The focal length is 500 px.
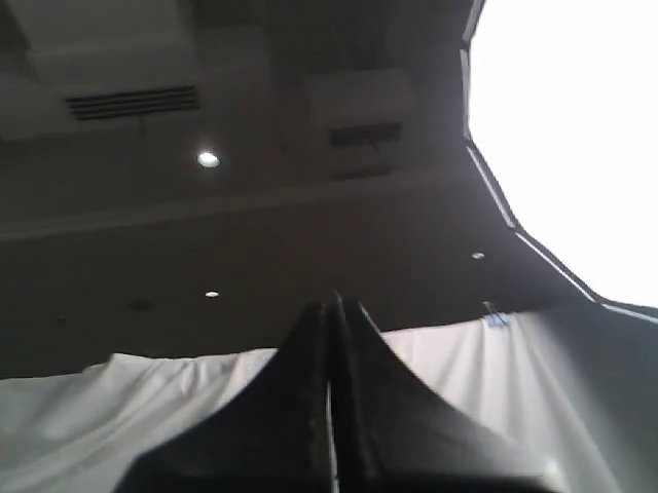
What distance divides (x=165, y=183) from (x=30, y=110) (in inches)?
17.53

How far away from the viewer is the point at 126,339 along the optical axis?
92.40 inches

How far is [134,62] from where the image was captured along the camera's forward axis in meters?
1.402

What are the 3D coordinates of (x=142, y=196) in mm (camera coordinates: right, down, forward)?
(-649, -95, 1802)

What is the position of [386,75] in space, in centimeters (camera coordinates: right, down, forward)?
(17.5, -43.0, 147.5)

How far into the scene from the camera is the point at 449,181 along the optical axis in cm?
178.4

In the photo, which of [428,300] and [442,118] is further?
[428,300]

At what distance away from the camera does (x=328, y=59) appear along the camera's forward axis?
1428 millimetres

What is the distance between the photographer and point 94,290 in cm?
215.1

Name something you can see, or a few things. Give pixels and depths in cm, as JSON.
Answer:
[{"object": "white cloth", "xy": [103, 400], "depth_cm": 78.7}, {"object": "small lamp", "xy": [210, 159], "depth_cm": 168.6}]

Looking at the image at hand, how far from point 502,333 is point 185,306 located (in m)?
1.573

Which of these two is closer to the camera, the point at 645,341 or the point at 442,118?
the point at 645,341

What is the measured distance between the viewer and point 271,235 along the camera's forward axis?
6.411 ft

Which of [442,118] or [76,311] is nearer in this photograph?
[442,118]

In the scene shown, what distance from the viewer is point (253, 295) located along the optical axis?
2197mm

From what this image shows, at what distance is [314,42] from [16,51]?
791 millimetres

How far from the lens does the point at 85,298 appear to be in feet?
7.177

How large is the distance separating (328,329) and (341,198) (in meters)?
1.732
